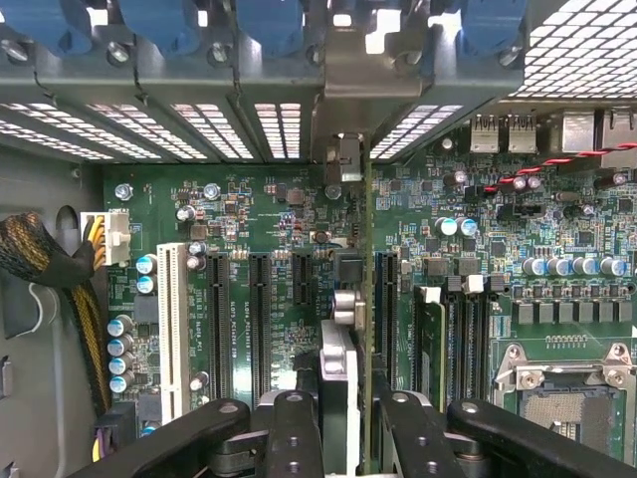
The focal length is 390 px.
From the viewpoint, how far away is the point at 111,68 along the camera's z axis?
80 mm

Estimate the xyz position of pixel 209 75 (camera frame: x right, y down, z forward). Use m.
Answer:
(-0.023, -0.035, 0.081)

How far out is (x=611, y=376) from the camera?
0.20 meters

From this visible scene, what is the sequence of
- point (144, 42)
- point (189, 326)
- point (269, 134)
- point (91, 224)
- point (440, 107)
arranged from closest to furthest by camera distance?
point (144, 42) < point (440, 107) < point (269, 134) < point (91, 224) < point (189, 326)

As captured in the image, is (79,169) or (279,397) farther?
(79,169)

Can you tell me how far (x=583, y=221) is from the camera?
197 mm

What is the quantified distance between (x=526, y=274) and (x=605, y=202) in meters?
0.06

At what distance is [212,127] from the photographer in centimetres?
12.0

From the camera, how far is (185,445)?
0.278ft

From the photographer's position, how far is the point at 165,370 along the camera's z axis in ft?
0.59

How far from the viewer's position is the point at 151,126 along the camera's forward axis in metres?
0.12

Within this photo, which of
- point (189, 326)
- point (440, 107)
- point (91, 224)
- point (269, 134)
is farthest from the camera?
point (189, 326)

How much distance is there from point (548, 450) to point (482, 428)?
0.047 ft

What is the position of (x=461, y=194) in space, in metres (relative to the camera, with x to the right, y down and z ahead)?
(0.071, -0.024, 0.194)

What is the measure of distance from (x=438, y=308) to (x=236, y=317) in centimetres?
9.5

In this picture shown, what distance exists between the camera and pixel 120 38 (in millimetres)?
79

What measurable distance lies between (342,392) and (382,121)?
0.269ft

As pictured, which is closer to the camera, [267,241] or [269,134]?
[269,134]

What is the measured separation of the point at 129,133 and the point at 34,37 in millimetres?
54

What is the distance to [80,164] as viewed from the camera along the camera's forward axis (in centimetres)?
17.5

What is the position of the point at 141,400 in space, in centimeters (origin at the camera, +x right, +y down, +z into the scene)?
(-8.5, 7.6, 18.8)

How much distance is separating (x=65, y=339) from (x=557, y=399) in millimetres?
238
